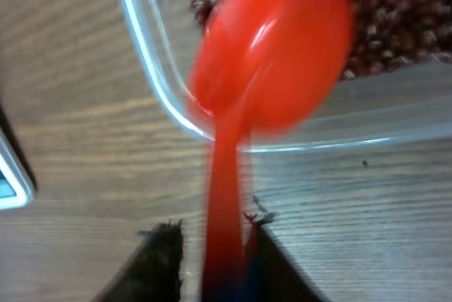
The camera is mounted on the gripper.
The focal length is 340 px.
closer to the fingers: the red scoop at pixel 276,43 or the container at pixel 430,101
Looks like the red scoop.

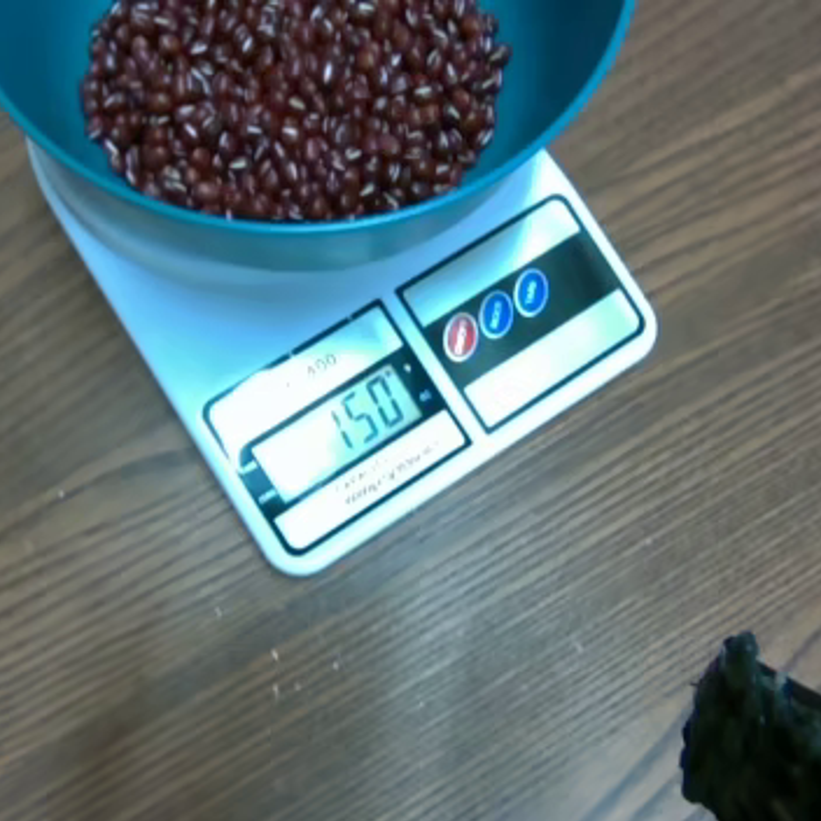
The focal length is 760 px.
closer to the fingers: the white scale at pixel 358,381 or the blue bowl at pixel 26,36
Looks like the white scale.

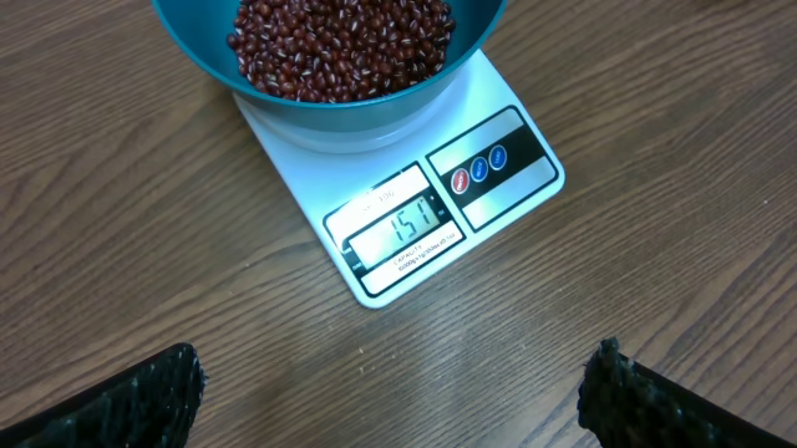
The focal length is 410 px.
closer to the fingers: the white scale at pixel 414,187 or the blue bowl at pixel 197,19
Looks like the white scale.

